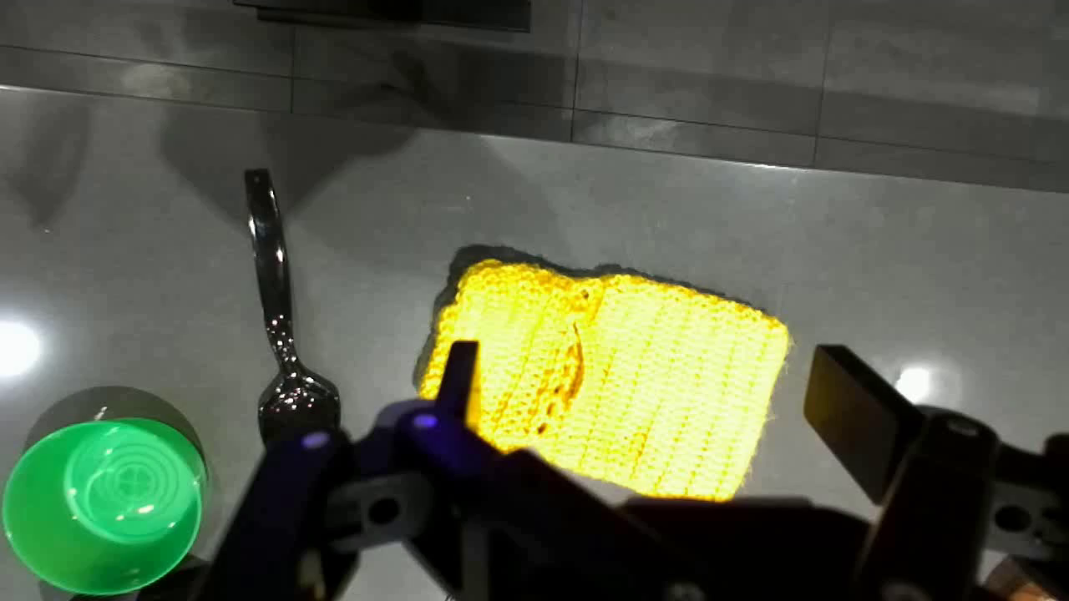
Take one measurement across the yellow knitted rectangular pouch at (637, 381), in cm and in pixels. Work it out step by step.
True span ≈ 27.4 cm
Edge pixels: (438, 321), (764, 420)
Span in pixels = √((764 − 438)² + (420 − 321)²) = 341 px
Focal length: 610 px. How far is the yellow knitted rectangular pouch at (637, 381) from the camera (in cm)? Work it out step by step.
Depth = focal length × true span ÷ span in pixels = 610 × 27.4 ÷ 341 = 49.0 cm
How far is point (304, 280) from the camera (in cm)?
45.0
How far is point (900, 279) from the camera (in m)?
0.522
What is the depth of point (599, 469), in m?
0.477
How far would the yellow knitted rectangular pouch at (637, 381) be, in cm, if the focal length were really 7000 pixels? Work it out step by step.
Depth = focal length × true span ÷ span in pixels = 7000 × 27.4 ÷ 341 = 562.5 cm
